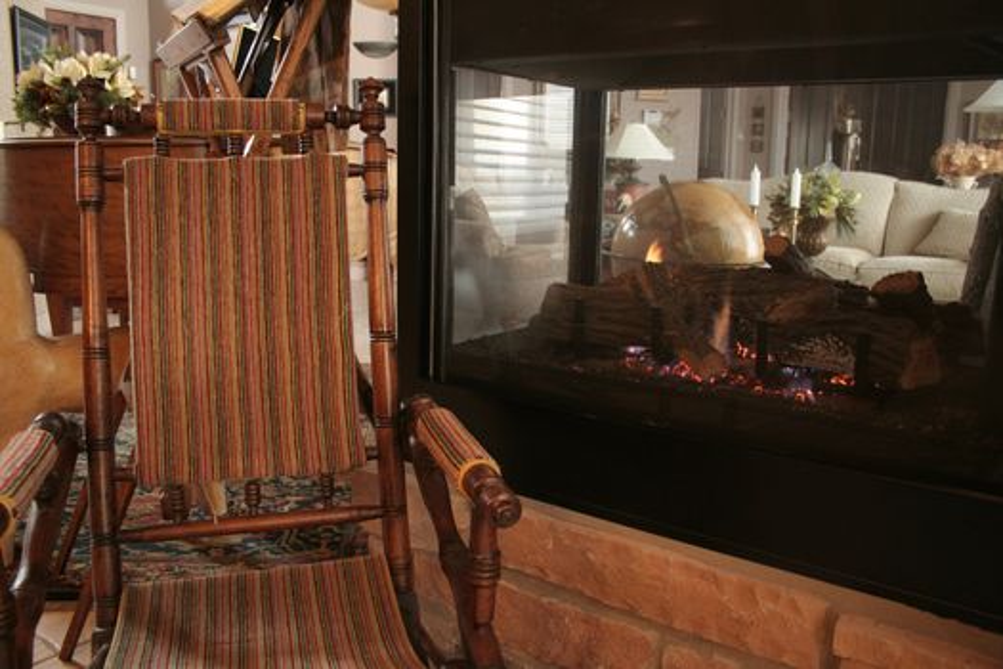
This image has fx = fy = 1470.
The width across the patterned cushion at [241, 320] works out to 0.34 meters.
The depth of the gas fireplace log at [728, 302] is 2.40 meters.
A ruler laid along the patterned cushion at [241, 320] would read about 0.50 meters.
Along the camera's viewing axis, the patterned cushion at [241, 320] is 2.30 meters out.
